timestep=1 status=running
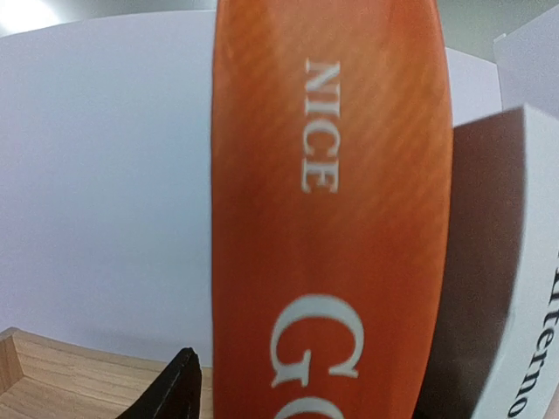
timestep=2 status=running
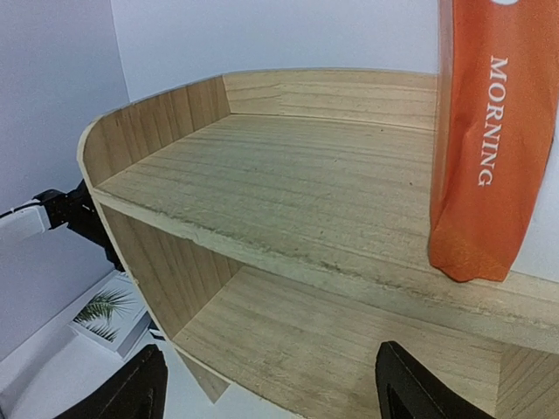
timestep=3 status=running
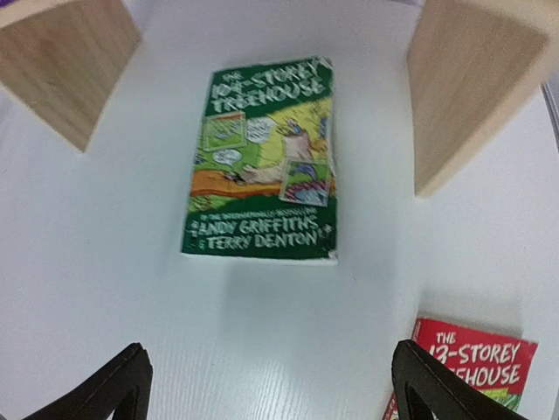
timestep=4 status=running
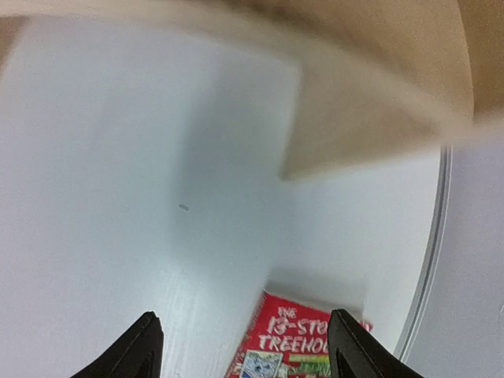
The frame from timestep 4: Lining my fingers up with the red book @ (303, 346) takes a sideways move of 6.0cm to the right.
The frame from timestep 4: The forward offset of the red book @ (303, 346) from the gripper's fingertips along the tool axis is 8.3cm.
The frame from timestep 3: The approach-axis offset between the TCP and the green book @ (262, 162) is 18.9cm.
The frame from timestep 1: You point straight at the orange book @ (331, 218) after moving 1.1cm to the right and 6.4cm up.
